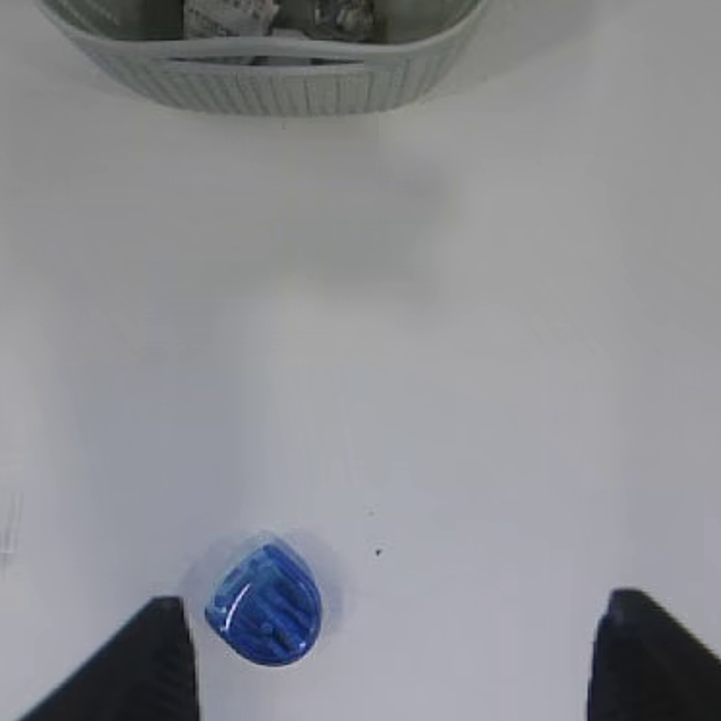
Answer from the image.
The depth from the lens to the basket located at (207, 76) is 29.3cm.
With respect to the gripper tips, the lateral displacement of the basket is 5.1cm to the left.
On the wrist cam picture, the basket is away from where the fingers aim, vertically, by 4.9cm up.
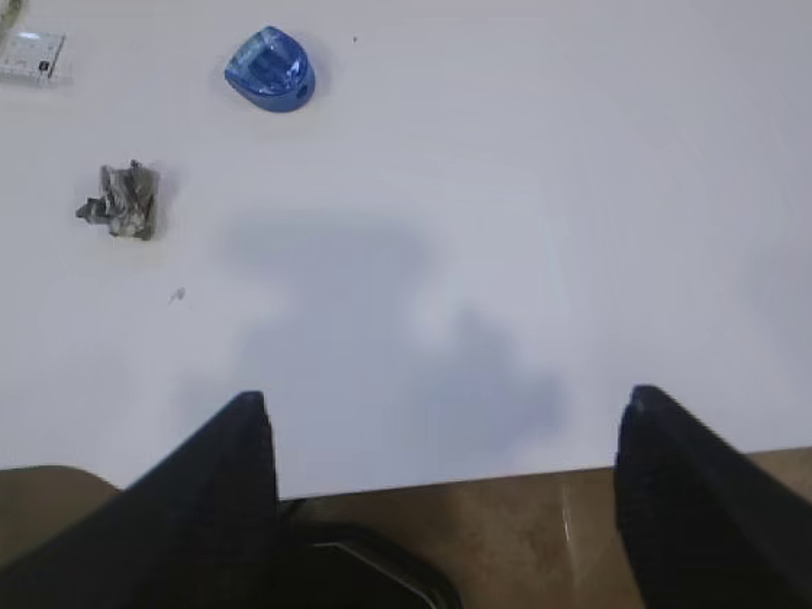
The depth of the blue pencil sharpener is 35.2cm.
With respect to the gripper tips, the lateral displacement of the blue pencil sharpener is 8.0cm to the left.
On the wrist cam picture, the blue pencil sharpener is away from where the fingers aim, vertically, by 1.3cm up.
